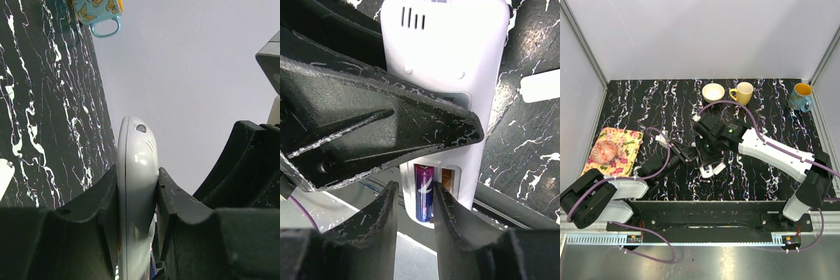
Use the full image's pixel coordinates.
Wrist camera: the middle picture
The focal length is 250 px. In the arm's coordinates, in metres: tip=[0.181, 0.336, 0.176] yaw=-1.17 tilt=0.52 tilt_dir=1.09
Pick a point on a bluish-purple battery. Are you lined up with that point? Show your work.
Bluish-purple battery: at (424, 190)
Spot straight below the gripper: (416, 188)
Error right in the picture ≈ 0.008 m
Error up in the picture ≈ 0.005 m
Picture right, in the arm's axes = (cos(yaw), sin(yaw)) = (cos(-1.17), sin(-1.17)) = (0.390, -0.921)
Picture up, in the arm's axes = (-sin(yaw), cos(yaw)) = (0.921, 0.390)
Move = error right × picture right + error up × picture up = 0.008 × (0.390, -0.921) + 0.005 × (0.921, 0.390) = (0.008, -0.005) m
New position = tip + move = (0.181, 0.336) + (0.008, -0.005) = (0.189, 0.331) m
Length of the move = √(0.008² + (-0.005)²) = 0.009 m
Lined up (within 0.02 m)? 0.009 < 0.02, so yes
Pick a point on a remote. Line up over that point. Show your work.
Remote: at (448, 51)
Spot straight below the gripper: (416, 188)
Error right in the picture ≈ 0.023 m
Error up in the picture ≈ 0.078 m
Picture right, in the arm's axes = (cos(yaw), sin(yaw)) = (cos(-1.17), sin(-1.17)) = (0.390, -0.921)
Picture up, in the arm's axes = (-sin(yaw), cos(yaw)) = (0.921, 0.390)
Move = error right × picture right + error up × picture up = 0.023 × (0.390, -0.921) + 0.078 × (0.921, 0.390) = (0.081, 0.009) m
New position = tip + move = (0.181, 0.336) + (0.081, 0.009) = (0.262, 0.345) m
Length of the move = √(0.081² + 0.009²) = 0.081 m
Already lined up (within 0.02 m)? 0.081 ≥ 0.02, so no
